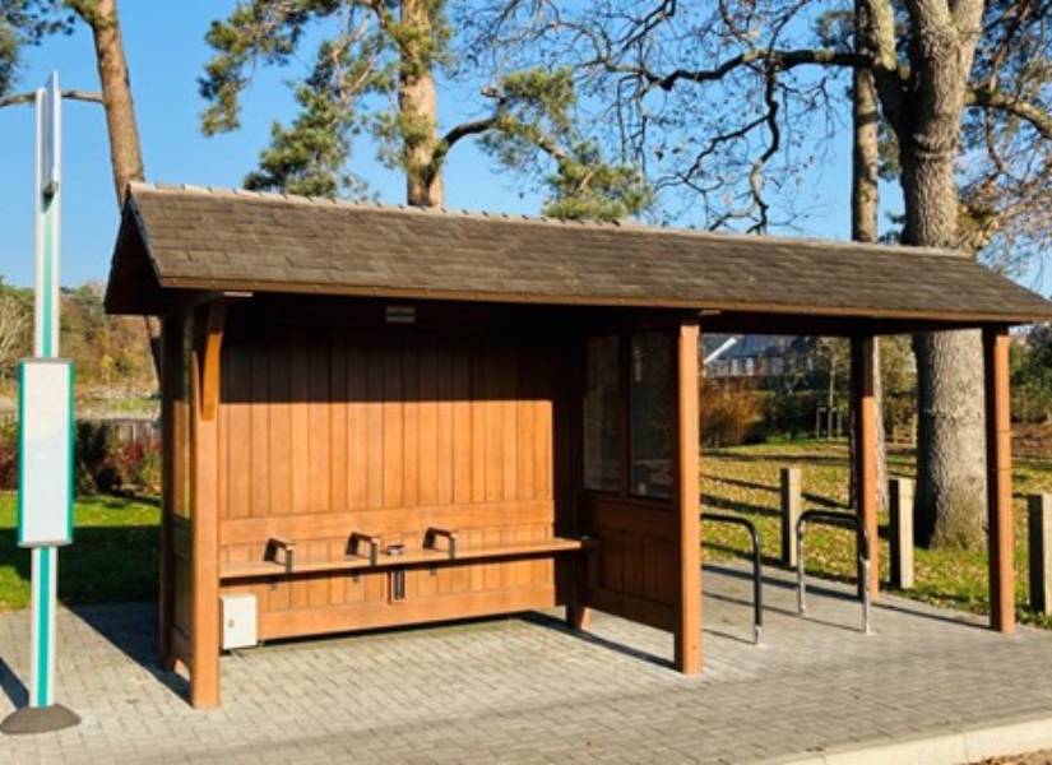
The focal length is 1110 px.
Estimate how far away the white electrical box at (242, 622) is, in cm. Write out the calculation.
Edge pixels: (239, 594), (239, 649)
Real size ≈ 37.2 cm
Size in pixels = 649 - 594 = 55 px
Distance from the camera = focal length * real size / size in pixels = 1110 * 37.2 / 55 = 750.8 cm
